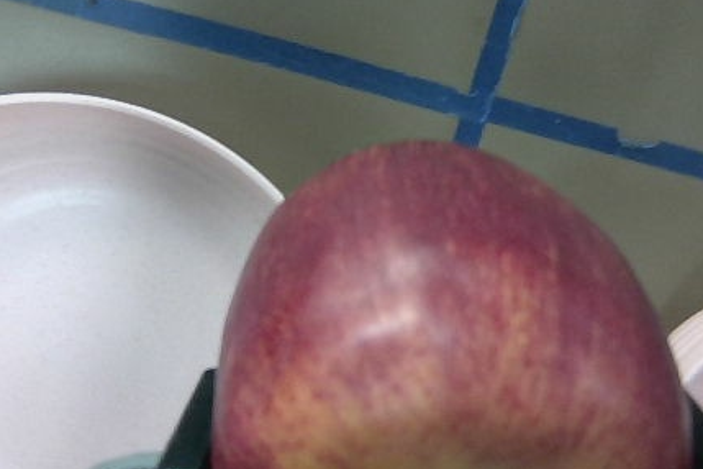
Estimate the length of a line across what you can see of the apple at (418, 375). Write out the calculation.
True size ≈ 6.4 cm
Edge pixels: (217, 375), (675, 375)
Size in pixels = 675 - 217 = 458 px
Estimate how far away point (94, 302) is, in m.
0.28
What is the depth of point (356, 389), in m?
0.09
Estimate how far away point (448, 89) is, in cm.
27.4
